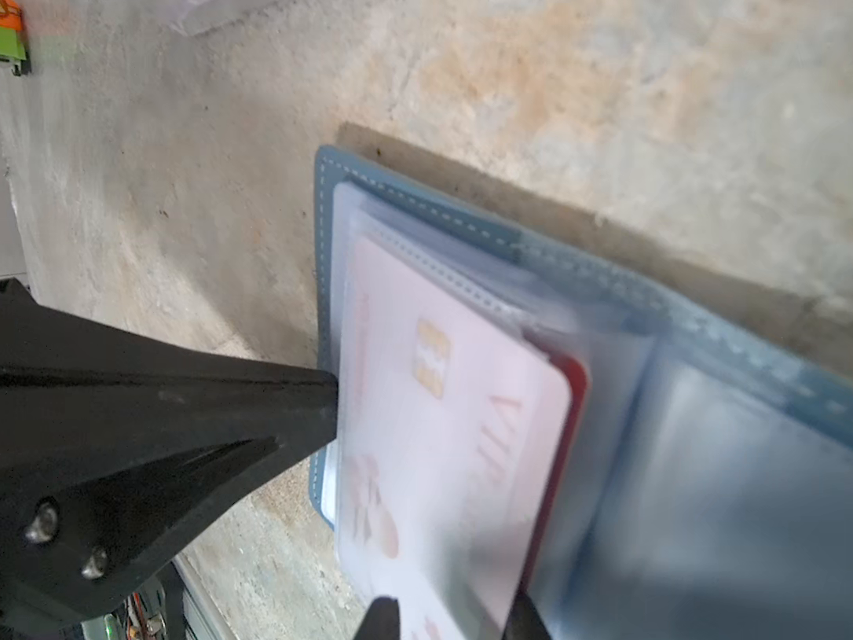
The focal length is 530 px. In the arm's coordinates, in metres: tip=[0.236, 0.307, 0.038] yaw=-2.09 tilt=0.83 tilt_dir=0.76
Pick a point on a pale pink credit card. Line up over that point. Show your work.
Pale pink credit card: pixel (454, 397)
Where the gripper would land: (452, 614)
Error right in the image ≈ 0.001 m
Error up in the image ≈ 0.041 m
Image right, in the arm's axes = (cos(yaw), sin(yaw)) = (cos(-2.09), sin(-2.09)) = (-0.496, -0.868)
Image up, in the arm's axes = (-sin(yaw), cos(yaw)) = (0.868, -0.496)
Move = error right × image right + error up × image up = 0.001 × (-0.496, -0.868) + 0.041 × (0.868, -0.496) = (0.035, -0.021) m
Goal = tip + move = (0.236, 0.307) + (0.035, -0.021) = (0.271, 0.286) m
Length of the move = √(0.035² + (-0.021)²) = 0.041 m
Lined up already (within 0.02 m)? 0.041 ≥ 0.02, so no
